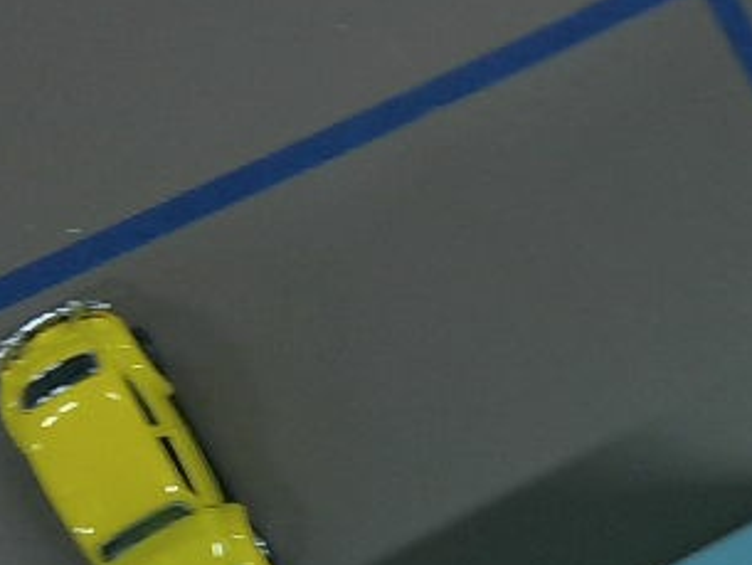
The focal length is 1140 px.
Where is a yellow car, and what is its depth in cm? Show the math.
Pixel: (178, 558)
Edges: (63, 522), (197, 445)
Span in pixels = √((197 - 63)² + (522 - 445)²) = 155 px
Actual span ≈ 4.2 cm
Distance = focal length · actual span / span in pixels = 1140 · 4.2 / 155 = 30.9 cm
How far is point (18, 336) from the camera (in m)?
0.34
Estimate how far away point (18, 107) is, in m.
0.35
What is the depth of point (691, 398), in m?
0.34
